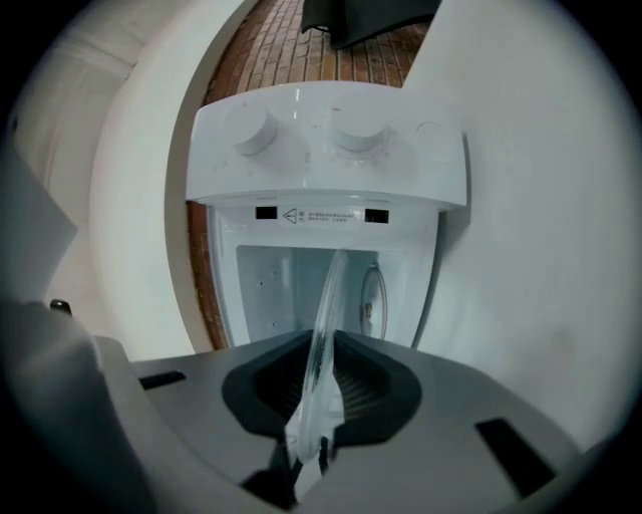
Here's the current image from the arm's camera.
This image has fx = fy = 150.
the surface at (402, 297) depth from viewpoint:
166 mm.
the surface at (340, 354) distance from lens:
89 mm.
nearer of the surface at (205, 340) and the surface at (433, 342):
The surface at (433, 342).
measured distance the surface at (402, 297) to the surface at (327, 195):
143 mm.
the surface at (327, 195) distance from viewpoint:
118 mm.
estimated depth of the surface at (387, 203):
122 mm.
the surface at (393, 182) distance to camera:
104 mm.
